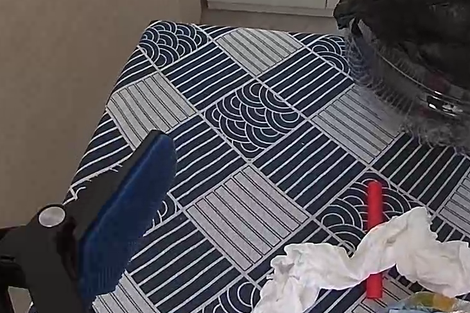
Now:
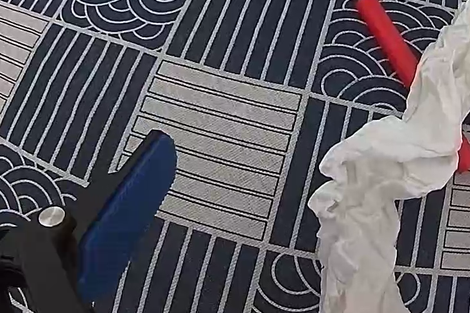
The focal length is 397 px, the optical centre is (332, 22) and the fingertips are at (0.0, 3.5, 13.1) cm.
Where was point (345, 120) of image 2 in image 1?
[323, 240]
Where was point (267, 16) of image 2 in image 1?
[316, 168]
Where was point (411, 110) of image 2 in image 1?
[357, 250]
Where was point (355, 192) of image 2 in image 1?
[297, 269]
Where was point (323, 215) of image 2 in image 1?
[273, 269]
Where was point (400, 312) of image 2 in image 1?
out of view
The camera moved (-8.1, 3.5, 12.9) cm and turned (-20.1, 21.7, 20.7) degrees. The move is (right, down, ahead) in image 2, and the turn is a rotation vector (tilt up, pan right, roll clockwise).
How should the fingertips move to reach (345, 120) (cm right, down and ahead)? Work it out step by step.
In image 1: (323, 240)
Lens distortion: too large to triangulate
Depth by eye: about 18.1 cm
Right of the camera = (x - centre x) * depth / focal length = (345 - 332) * 18.1 / 397 = 0.6 cm
Down from the camera = (y - centre y) * depth / focal length = (120 - 22) * 18.1 / 397 = 4.5 cm
From the fingertips = (right, down, depth) - fingertips = (0.6, 4.5, 18.1) - (0.0, 3.5, 13.1) = (0.6, 1.0, 5.0) cm
Between the fingers? no
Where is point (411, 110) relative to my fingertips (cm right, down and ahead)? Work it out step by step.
In image 1: (357, 250)
Lens distortion: too large to triangulate
Depth by eye: about 16.2 cm
Right of the camera: about 3.4 cm
Down from the camera: about 3.7 cm
From the fingertips = (right, down, depth) - fingertips = (3.4, 3.7, 16.2) - (0.0, 3.5, 13.1) = (3.4, 0.2, 3.1) cm
Between the fingers? no
